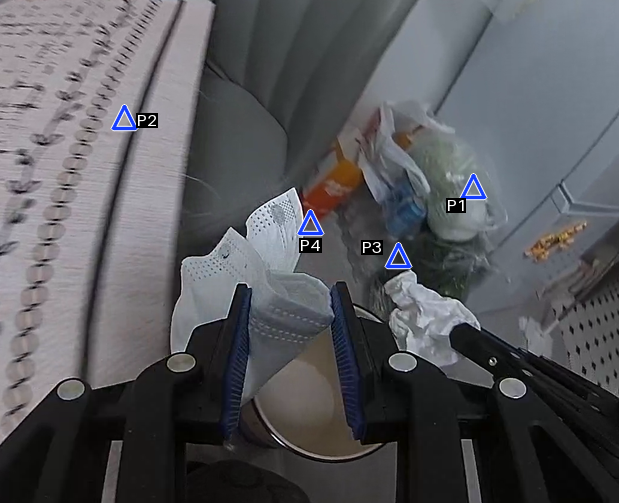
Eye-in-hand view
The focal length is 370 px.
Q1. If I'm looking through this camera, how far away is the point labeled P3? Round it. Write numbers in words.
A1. Thirty-eight inches.

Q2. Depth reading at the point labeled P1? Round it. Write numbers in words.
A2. Thirty-two inches.

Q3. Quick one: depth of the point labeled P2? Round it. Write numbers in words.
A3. Eight inches.

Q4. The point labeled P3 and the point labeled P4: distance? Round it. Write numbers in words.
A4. Thirteen inches.

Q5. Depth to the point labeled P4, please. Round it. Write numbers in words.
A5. Forty-six inches.

